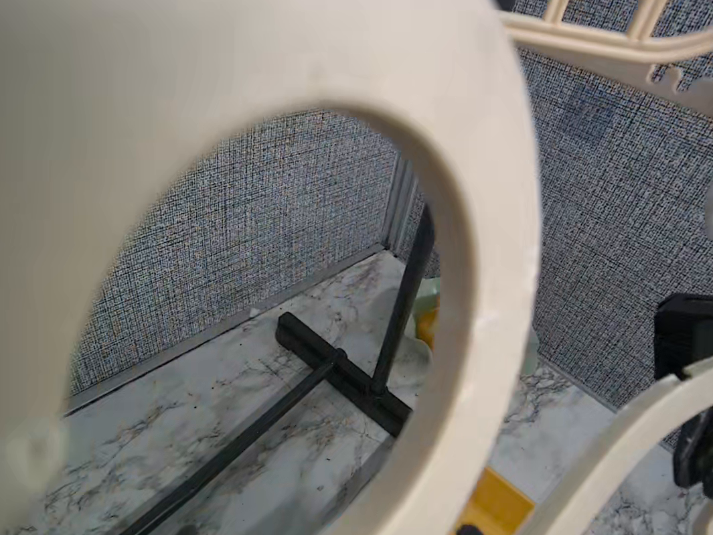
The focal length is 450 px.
Of point [499, 390] and point [675, 238], the one farther from the camera is point [675, 238].
The distance separating point [107, 398] and point [271, 419] is roughly 0.22 meters.
Seen from the camera, point [577, 136] lies at a depth of 0.71 meters.
The estimated distance from point [675, 238] to point [591, 110] is 0.20 meters.
